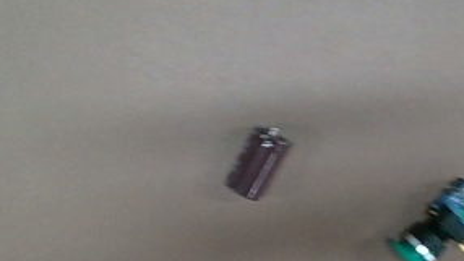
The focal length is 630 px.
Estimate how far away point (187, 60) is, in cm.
48.0
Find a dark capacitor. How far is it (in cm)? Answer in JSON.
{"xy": [262, 156], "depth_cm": 47.0}
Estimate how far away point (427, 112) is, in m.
0.489
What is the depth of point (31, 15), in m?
0.474
